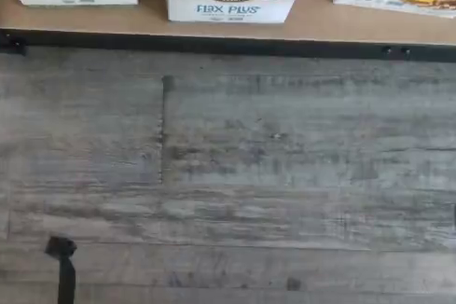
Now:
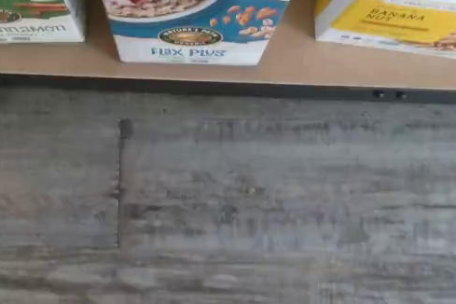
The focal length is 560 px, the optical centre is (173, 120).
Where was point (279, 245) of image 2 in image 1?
[300, 182]
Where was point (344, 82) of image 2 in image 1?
[357, 38]
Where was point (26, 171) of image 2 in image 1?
[83, 119]
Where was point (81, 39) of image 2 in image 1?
[136, 2]
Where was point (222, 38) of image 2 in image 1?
out of view
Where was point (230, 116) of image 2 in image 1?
[258, 72]
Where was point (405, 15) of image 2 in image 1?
out of view
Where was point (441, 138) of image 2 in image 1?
[441, 91]
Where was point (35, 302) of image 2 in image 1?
[92, 229]
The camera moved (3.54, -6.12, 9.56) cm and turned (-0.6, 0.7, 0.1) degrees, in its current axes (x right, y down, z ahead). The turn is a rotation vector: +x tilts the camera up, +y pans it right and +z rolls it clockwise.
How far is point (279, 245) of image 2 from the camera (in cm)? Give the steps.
Same point in image 1: (300, 182)
Lens distortion: small
Without the rotation = (300, 182) rotated by (0.6, -0.7, -0.1) degrees = (293, 176)
Parallax in y = 176 − 245 = -69 px
Pixels from centre = 176 − 120 = 56 px
Depth = (focal length × move down − pixels from centre × move ahead) ÷ parallax = (560 × (-6.12) − 56 × 9.56) ÷ (-69) = (-3427.2 − 535.36) ÷ (-69) = -3962.56 ÷ (-69) = 57.4 cm
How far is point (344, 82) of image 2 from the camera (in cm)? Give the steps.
Same point in image 1: (357, 38)
Lens distortion: small
Without the rotation = (357, 38) rotated by (0.6, -0.7, -0.1) degrees = (350, 32)
Parallax in y = 32 − 82 = -50 px
Pixels from centre = 32 − 120 = -88 px
Depth = (focal length × move down − pixels from centre × move ahead) ÷ parallax = (560 × (-6.12) − (-88) × 9.56) ÷ (-50) = (-3427.2 − (-841.28)) ÷ (-50) = -2585.92 ÷ (-50) = 51.7 cm
